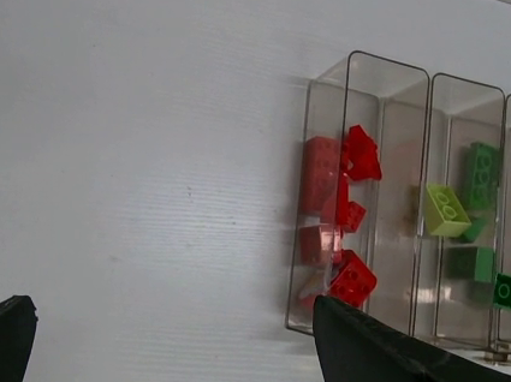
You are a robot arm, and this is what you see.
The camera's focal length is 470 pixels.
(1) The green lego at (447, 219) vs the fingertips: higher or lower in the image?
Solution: higher
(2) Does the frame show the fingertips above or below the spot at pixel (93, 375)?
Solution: above
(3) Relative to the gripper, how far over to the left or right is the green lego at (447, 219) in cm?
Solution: right by 24.1
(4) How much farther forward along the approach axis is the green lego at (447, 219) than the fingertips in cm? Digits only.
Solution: 21.0
